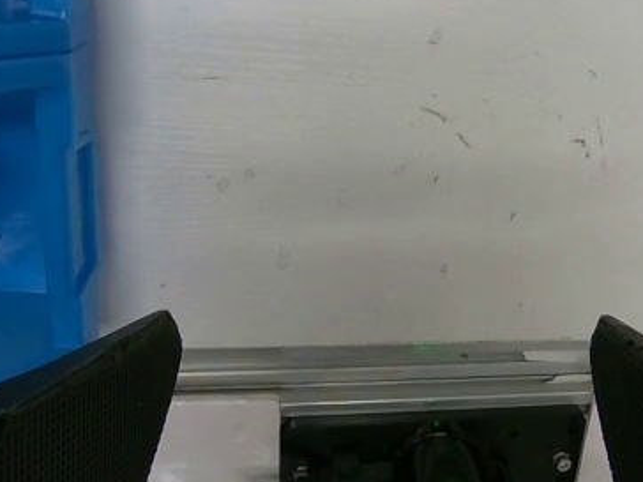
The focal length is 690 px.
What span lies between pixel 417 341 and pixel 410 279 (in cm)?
4.3

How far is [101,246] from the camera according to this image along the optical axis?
386 millimetres

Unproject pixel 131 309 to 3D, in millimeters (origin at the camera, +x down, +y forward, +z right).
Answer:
(39, 403, -105)

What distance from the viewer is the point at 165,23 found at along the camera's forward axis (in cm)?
34.4

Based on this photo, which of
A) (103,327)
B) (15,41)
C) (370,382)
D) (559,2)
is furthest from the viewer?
(370,382)

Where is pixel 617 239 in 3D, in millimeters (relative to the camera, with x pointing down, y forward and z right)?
(-1, 397, 177)

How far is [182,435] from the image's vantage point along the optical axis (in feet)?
1.412

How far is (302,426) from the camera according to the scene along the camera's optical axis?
43.6 centimetres

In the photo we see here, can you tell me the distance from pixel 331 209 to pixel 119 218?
0.112 m

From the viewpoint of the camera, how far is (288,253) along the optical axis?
1.288 feet

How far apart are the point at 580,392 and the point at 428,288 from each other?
136mm

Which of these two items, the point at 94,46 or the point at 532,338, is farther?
the point at 532,338

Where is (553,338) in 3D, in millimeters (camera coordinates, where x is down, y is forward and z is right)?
(61, 422, 146)

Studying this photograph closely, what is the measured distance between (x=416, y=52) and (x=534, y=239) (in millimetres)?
129

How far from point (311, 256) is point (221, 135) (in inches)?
3.27

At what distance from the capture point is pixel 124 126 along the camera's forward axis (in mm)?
362

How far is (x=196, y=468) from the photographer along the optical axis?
1.447 feet

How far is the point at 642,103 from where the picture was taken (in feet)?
1.196

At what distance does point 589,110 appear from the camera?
1.199 feet

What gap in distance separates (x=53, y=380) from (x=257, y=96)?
26.7 cm

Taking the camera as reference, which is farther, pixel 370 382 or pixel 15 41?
pixel 370 382

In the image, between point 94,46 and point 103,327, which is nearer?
point 94,46

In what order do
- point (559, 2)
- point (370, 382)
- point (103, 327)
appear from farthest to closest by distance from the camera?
point (370, 382), point (103, 327), point (559, 2)
